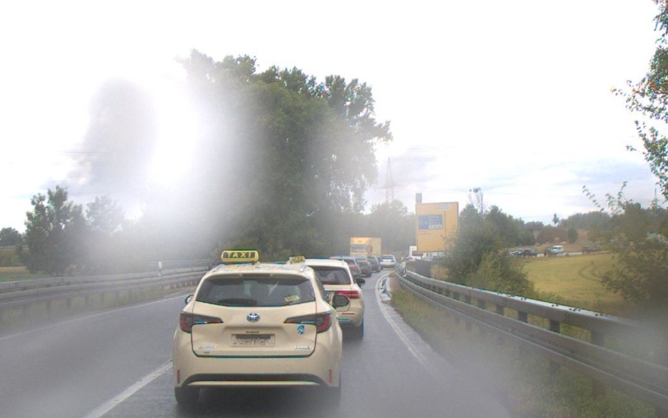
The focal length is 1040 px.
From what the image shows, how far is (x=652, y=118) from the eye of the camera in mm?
13634

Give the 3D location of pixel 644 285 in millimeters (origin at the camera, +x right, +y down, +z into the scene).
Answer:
(4096, 958, 13622)

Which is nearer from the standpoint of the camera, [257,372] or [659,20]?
[257,372]

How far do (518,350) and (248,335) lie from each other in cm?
583

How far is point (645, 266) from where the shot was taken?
43.7 ft

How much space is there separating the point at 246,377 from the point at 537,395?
122 inches

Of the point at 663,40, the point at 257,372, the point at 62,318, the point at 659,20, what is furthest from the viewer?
the point at 62,318

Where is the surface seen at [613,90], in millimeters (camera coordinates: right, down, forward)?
(3792, -1528, 14139)

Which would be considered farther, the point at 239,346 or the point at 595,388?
the point at 595,388

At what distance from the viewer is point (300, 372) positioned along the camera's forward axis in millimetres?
10046

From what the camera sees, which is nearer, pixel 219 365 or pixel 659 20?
pixel 219 365

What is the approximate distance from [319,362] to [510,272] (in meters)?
29.4

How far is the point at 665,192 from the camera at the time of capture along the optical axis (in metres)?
13.8

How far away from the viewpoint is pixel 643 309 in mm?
14675

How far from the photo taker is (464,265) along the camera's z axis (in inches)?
1516

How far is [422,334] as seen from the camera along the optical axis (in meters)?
21.1

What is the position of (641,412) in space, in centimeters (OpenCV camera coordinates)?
(291, 183, 970)

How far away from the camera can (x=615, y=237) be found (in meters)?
13.9

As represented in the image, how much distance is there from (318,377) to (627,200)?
643 cm

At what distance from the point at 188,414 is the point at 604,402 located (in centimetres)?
402

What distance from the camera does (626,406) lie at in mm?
9377

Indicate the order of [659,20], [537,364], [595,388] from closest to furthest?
1. [595,388]
2. [537,364]
3. [659,20]

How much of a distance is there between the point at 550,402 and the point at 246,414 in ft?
9.88
